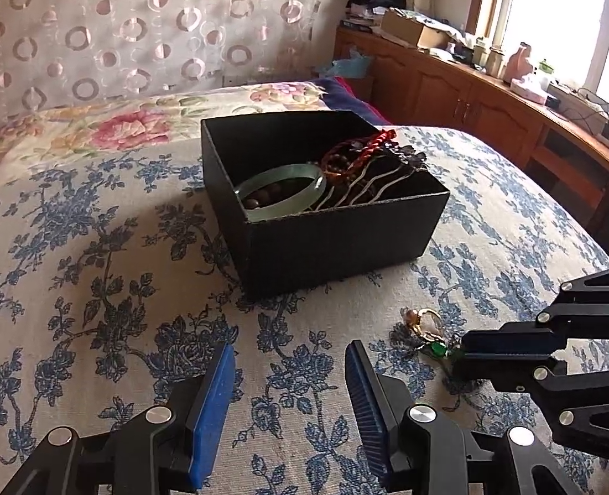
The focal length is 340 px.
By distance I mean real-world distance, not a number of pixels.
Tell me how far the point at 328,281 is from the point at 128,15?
199.2 cm

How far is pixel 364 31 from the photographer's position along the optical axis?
1.81 meters

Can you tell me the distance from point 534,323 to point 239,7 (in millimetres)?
2120

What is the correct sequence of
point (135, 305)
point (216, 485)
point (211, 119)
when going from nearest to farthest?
point (216, 485)
point (135, 305)
point (211, 119)

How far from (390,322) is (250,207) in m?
0.12

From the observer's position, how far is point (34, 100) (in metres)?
1.37

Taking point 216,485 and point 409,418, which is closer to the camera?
point 409,418

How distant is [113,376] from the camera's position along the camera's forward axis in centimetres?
14.0

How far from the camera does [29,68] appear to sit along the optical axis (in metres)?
1.23

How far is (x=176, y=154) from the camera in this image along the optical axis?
0.30m

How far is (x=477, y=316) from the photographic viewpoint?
0.20 meters

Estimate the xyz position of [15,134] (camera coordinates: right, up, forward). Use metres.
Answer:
(-1.015, 0.423, 0.829)

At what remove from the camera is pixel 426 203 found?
191 millimetres

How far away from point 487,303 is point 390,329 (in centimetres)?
8.2

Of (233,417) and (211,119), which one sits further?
(211,119)

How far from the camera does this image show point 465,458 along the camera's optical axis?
0.06 m

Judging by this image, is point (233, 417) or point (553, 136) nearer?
point (233, 417)

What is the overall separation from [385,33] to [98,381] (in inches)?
81.59

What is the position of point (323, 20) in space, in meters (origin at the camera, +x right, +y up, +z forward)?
(0.136, 1.483, 1.865)

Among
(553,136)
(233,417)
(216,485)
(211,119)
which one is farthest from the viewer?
(553,136)

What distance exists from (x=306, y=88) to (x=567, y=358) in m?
1.42

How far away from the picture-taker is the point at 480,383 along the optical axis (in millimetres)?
163

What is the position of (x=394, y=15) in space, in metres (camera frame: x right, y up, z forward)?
(0.509, 1.299, 1.529)
